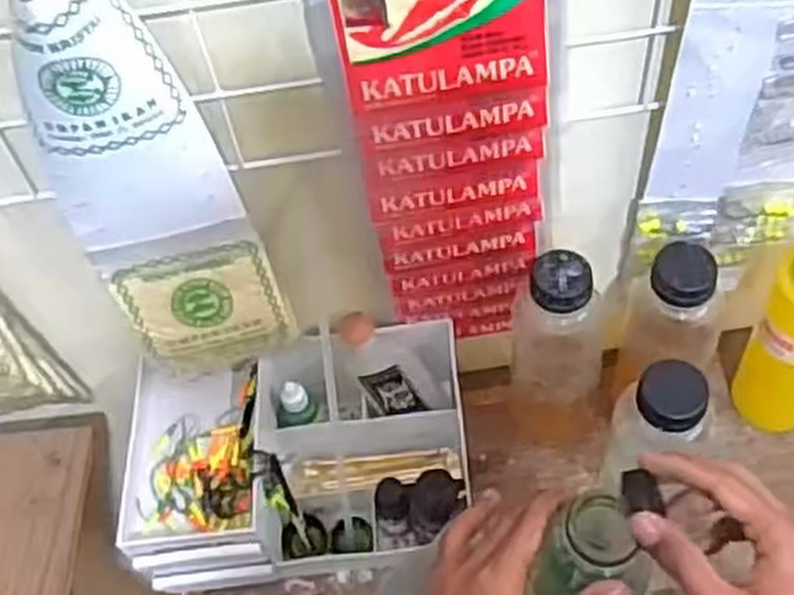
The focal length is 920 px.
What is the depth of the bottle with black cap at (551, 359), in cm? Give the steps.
Opposite edges: (560, 248), (555, 446)
Real size ≈ 14.1 cm
Size in the image = √((560 − 555)² + (446 − 248)²) = 198 px
Distance from the camera = focal length × real size / size in the image = 920 × 14.1 / 198 = 65.5 cm
